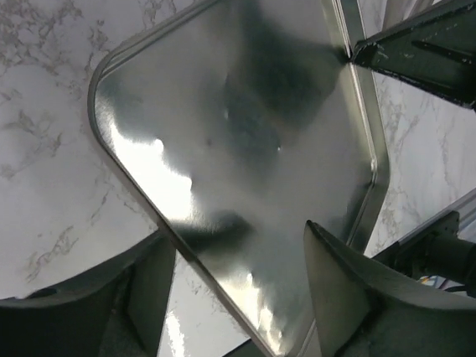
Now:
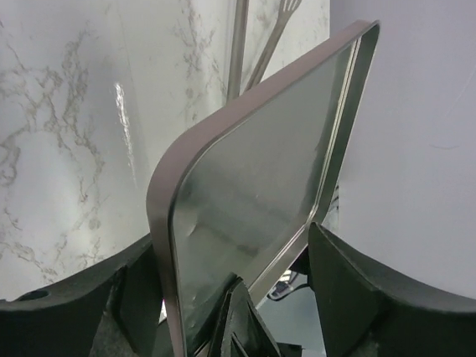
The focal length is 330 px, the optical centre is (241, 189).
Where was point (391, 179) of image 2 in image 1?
out of view
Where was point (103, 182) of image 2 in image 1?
hidden
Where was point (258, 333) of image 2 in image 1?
moved
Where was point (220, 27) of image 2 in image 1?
out of view
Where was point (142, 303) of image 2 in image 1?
on the gripper
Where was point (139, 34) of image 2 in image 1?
out of view
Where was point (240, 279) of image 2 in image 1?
moved
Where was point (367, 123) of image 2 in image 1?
out of view
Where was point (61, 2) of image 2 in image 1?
out of view
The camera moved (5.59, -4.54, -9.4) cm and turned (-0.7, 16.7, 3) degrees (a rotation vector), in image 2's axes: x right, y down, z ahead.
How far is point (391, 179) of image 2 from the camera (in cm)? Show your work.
In image 1: out of view, so can't triangulate
Depth ≈ 78.8 cm
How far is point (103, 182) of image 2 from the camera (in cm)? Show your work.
In image 1: hidden, so can't triangulate
Depth ≈ 33.8 cm
